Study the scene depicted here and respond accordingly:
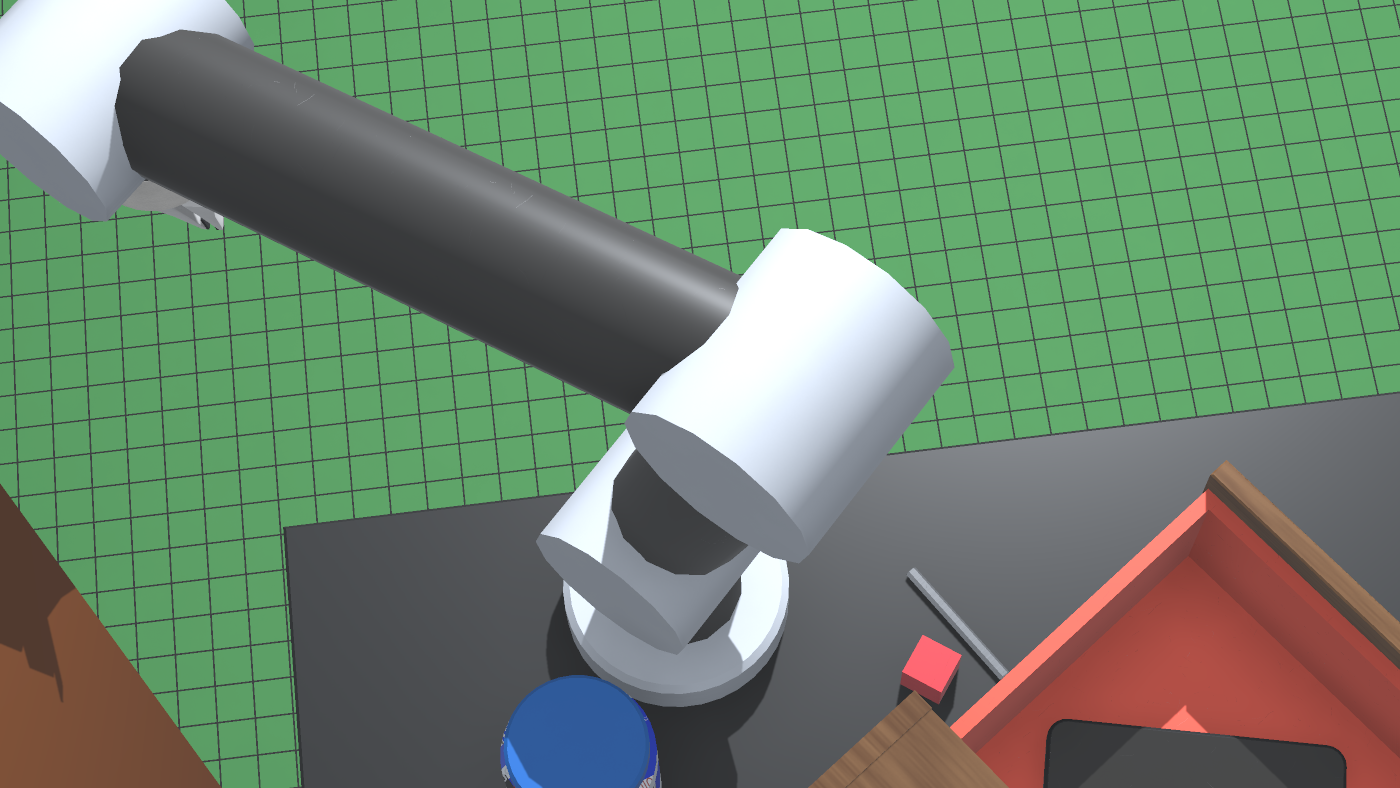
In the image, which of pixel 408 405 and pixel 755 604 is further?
pixel 408 405

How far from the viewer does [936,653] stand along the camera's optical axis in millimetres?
1594

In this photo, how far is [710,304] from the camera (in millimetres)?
1197

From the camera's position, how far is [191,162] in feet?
4.185

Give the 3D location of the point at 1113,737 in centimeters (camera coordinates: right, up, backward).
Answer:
(21.5, -17.9, -146.5)

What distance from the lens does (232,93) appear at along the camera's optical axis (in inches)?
50.01

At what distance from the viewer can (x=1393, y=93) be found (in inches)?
104.37

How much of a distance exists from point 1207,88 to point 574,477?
0.706 metres

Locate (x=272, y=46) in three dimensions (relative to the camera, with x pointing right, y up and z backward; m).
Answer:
(-0.409, 0.332, -2.693)

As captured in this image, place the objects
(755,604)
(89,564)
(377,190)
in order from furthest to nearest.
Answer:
(89,564)
(755,604)
(377,190)

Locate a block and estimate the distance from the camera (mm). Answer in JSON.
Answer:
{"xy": [930, 669], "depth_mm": 1591}

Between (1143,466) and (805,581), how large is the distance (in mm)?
212

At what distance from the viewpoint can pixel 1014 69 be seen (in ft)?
8.754

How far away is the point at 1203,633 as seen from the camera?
4.899 ft

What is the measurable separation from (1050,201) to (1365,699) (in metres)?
1.216

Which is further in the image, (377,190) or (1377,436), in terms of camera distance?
(1377,436)

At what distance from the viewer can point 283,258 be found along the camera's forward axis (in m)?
2.610

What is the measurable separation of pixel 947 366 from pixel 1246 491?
28.0 cm
